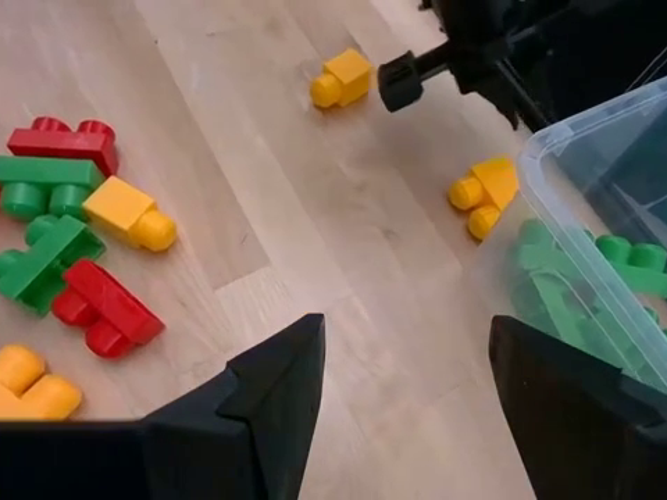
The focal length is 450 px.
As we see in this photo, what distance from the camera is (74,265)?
0.308 meters

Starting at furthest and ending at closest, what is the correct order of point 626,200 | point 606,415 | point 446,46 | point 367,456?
1. point 626,200
2. point 446,46
3. point 367,456
4. point 606,415

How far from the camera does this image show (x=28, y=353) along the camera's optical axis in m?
0.292

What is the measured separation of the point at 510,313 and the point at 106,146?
340mm

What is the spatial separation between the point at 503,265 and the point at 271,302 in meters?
0.176

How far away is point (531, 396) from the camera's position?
82 millimetres

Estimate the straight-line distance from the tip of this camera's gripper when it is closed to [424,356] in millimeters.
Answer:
243

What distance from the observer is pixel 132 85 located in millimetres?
417

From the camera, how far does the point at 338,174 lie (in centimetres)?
40.0

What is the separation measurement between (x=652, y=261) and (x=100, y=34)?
1.722 ft

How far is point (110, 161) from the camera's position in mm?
364

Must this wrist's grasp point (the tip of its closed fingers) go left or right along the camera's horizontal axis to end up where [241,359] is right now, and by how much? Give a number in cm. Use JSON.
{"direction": "left", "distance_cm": 3.5}

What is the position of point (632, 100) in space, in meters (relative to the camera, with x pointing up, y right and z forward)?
(0.097, 0.193, 0.273)

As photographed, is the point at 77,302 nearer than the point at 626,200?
Yes

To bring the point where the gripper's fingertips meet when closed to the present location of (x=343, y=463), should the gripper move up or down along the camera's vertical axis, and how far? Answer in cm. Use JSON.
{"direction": "down", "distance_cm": 12.4}

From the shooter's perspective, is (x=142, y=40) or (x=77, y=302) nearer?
(x=77, y=302)

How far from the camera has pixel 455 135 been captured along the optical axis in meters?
0.435

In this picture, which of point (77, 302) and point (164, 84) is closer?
point (77, 302)

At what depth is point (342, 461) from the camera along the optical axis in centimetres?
30.0

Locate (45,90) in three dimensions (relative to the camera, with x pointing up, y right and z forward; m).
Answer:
(0.136, -0.245, 0.403)

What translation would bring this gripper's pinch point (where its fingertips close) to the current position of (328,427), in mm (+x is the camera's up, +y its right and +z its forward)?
(-103, -22, 201)

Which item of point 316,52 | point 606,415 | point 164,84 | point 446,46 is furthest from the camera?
point 316,52

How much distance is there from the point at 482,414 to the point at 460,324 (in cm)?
6.9

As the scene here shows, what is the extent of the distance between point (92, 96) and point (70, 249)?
0.536 ft

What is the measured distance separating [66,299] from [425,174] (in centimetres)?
29.8

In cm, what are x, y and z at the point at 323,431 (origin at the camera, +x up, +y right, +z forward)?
(-12.4, -0.7, 30.8)

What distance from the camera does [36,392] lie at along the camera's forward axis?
280 mm
